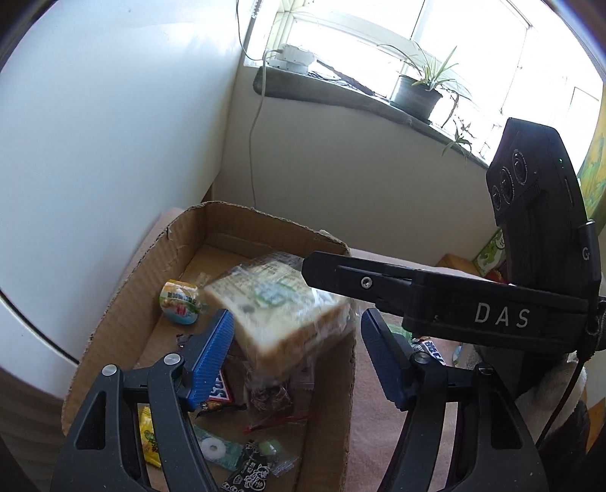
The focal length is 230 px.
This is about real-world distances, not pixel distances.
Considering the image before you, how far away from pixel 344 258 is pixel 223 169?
0.625 metres

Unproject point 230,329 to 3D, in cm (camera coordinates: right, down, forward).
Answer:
(-3.5, 4.0, 11.3)

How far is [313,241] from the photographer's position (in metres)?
0.240

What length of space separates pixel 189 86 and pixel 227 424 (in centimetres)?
41.1

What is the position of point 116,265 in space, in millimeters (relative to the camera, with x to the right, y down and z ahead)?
(-200, 16, 197)

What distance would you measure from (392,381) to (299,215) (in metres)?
0.688

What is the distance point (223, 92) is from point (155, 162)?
30.0cm

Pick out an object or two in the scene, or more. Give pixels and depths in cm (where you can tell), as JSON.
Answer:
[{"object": "open cardboard box", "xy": [125, 302], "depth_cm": 13.6}, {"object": "potted plant", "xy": [416, 92], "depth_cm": 49.4}, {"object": "small yellow-lidded cup", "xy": [181, 302], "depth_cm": 18.3}, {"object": "yellow packet", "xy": [147, 435]}, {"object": "wrapped sandwich", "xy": [280, 313]}]

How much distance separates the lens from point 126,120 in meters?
0.151

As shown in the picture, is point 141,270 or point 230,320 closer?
point 230,320

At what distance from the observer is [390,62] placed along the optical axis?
910 millimetres

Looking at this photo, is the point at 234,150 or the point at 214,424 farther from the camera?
the point at 234,150

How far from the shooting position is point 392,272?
9.2 cm

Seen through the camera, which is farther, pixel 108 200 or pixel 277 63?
pixel 277 63

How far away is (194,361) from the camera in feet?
0.246

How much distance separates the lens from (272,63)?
1.581 ft

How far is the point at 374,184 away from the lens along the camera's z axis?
2.190 ft

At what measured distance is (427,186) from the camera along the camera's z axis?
2.187 ft
